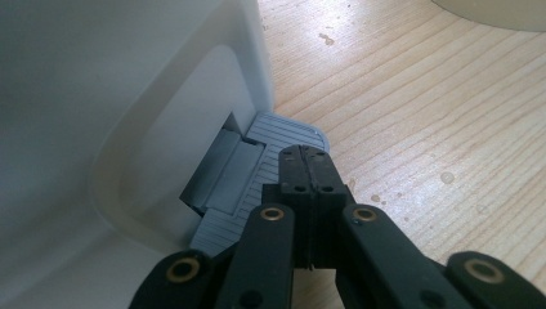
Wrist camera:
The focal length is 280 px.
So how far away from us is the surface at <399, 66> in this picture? 15.5 centimeters from the camera.
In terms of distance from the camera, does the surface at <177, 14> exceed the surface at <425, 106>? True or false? false
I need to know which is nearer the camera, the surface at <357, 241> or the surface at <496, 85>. The surface at <357, 241>, it seems.
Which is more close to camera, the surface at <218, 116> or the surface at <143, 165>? The surface at <143, 165> is in front.
